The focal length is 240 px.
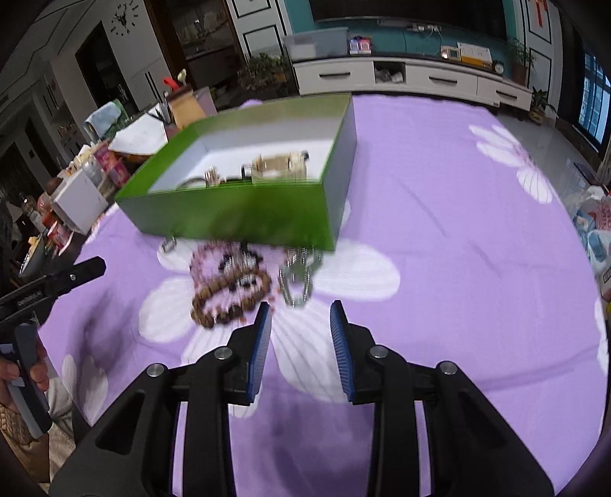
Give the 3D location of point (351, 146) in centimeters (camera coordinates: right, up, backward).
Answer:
(5.8, 11.9, -25.3)

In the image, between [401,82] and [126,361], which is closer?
[126,361]

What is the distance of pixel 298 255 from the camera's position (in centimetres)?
20.0

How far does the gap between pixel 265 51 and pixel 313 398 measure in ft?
7.704

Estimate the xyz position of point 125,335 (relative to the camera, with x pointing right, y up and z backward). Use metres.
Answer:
(-0.191, -0.093, -0.187)

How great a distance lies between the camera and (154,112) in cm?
45.0

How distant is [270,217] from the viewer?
0.183 metres

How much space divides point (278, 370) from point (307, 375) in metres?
0.021

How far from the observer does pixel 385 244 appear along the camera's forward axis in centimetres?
19.5

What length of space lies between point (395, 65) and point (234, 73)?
9.412ft

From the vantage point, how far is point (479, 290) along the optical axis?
0.481 feet

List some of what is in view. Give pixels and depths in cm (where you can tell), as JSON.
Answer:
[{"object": "green box", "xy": [237, 214], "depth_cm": 19.2}, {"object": "small silver ring", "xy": [168, 245]}, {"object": "beige watch-like bracelet", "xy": [281, 164]}, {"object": "silver chain bracelet", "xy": [300, 283]}, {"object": "brown bead bracelet", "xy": [229, 302]}]

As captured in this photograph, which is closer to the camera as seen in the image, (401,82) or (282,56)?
(401,82)

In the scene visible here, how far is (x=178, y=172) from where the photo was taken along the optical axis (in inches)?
13.17

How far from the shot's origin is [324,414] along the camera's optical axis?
0.123 m

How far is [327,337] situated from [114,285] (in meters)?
0.280

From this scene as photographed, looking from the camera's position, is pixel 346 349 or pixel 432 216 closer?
pixel 346 349

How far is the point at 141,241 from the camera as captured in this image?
276 millimetres
